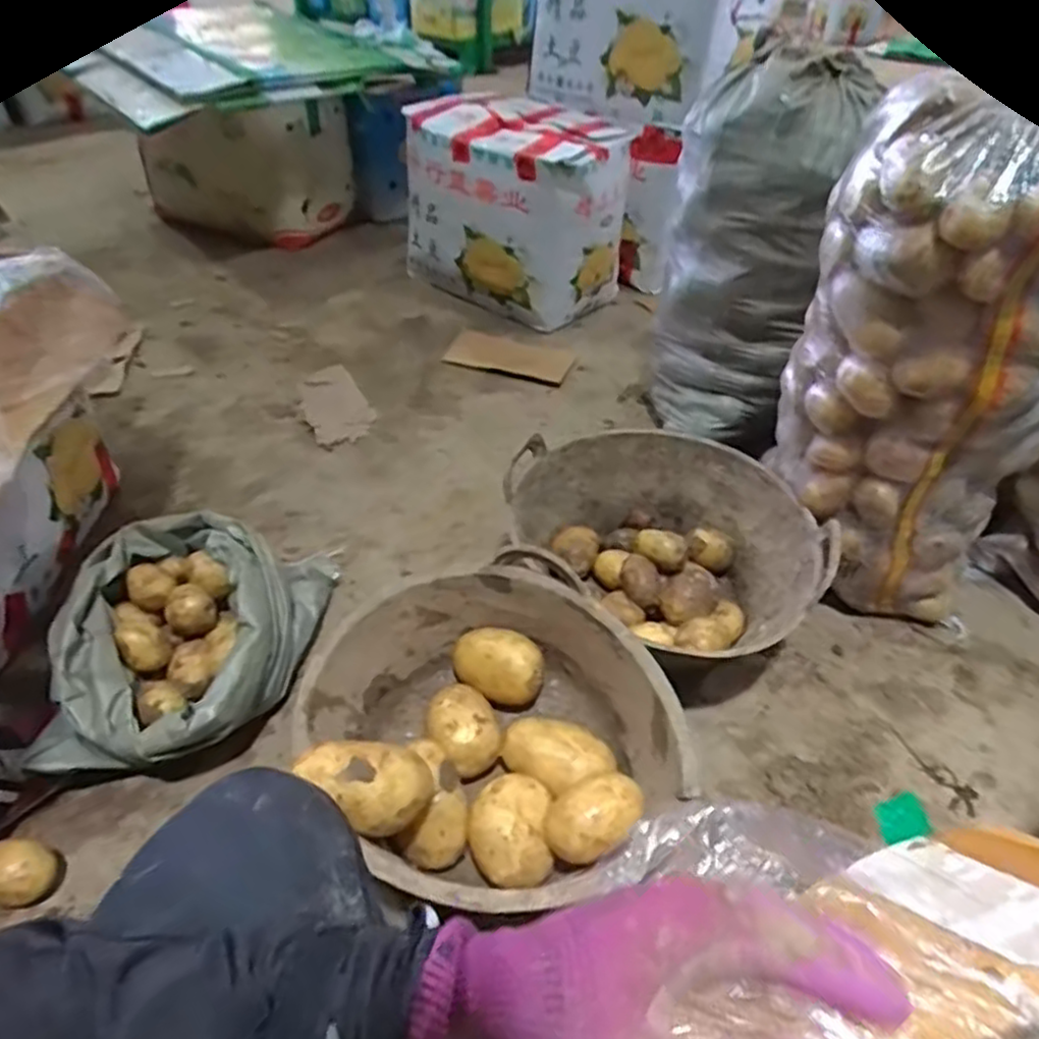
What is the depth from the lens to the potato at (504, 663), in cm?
83.3
